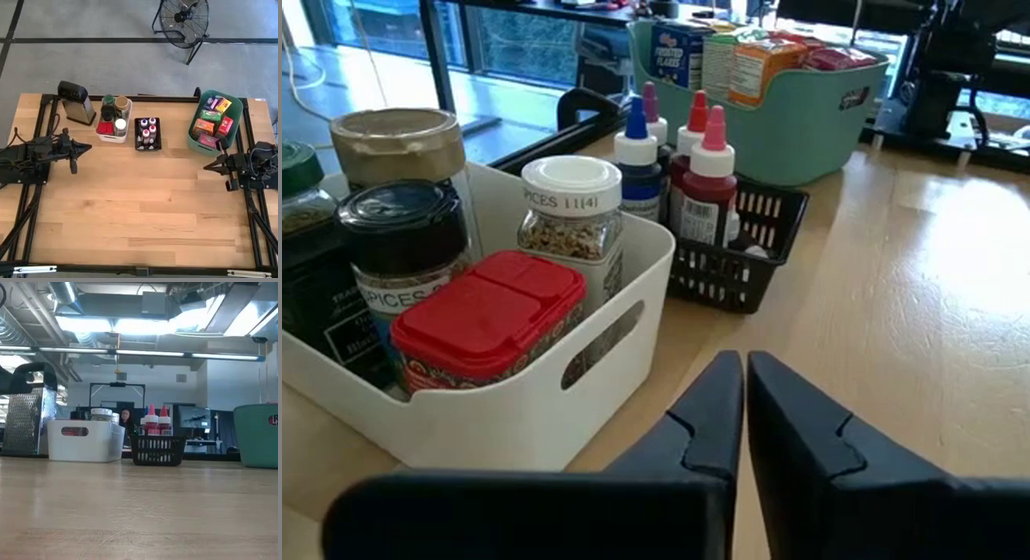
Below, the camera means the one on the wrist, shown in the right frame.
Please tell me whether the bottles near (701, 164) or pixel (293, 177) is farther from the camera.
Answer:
bottles near (701, 164)
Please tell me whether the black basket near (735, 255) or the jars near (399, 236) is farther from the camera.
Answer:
black basket
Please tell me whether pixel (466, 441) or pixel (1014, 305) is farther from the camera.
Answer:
pixel (1014, 305)
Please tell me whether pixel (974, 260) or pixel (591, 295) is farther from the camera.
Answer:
pixel (974, 260)
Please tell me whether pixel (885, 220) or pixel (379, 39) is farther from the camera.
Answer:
pixel (379, 39)
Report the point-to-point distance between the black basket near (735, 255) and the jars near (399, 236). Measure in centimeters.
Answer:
18.5
